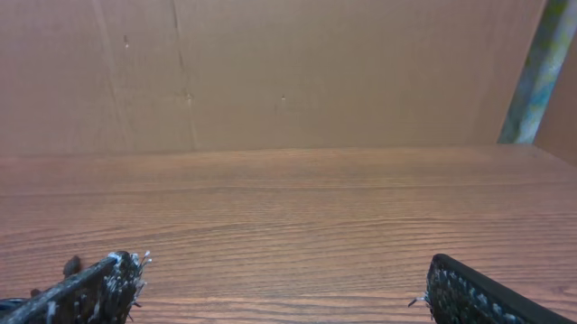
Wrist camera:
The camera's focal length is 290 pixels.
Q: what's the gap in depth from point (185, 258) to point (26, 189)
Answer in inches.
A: 5.9 inches
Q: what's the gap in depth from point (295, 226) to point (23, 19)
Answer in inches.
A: 4.8 inches
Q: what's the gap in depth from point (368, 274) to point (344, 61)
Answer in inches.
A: 9.6 inches
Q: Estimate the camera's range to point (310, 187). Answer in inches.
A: 19.4 inches
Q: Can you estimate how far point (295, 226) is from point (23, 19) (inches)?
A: 24.2 inches
